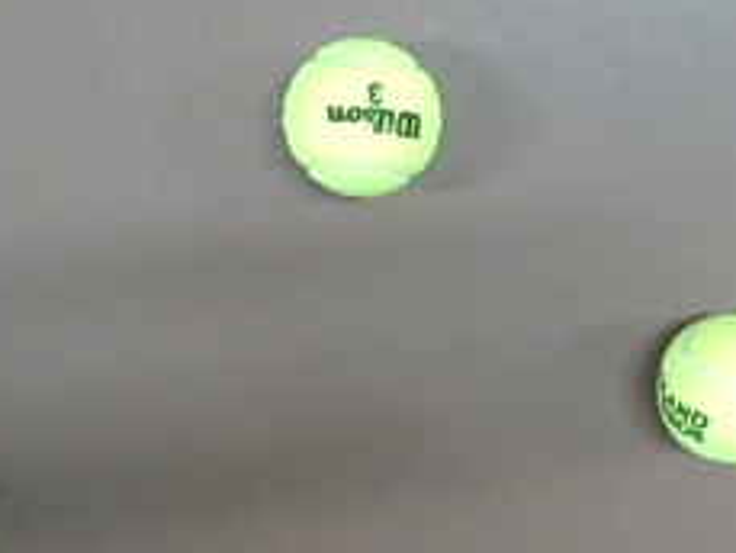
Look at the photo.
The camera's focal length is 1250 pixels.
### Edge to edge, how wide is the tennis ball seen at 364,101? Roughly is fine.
A gripper closing on the tennis ball seen at 364,101 needs an opening of about 65 mm.

